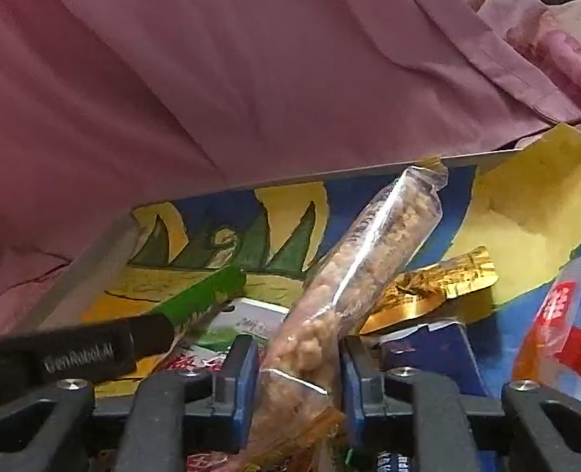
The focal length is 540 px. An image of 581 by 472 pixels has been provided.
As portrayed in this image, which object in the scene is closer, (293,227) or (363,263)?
(363,263)

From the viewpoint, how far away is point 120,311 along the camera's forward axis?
0.371 meters

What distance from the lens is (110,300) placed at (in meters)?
0.386

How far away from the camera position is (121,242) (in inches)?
16.70

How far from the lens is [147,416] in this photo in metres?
0.080

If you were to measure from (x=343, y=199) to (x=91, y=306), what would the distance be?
201 millimetres

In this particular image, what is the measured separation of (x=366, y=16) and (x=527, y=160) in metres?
0.258

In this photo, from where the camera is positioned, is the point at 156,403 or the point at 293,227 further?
the point at 293,227

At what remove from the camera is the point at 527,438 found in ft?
0.239

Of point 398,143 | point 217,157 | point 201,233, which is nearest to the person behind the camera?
point 201,233

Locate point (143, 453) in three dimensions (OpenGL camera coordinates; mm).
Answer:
(-20, -30, -69)

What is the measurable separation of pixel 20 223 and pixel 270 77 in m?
0.303

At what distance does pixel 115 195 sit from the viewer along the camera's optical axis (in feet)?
1.804

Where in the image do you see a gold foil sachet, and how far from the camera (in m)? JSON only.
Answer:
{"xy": [431, 284], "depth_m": 0.239}

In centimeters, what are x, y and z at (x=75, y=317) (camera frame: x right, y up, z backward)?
(-15.7, -6.0, -37.6)

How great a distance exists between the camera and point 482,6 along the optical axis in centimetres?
45.0

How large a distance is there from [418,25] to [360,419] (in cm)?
44.6

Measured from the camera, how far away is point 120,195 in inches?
21.72
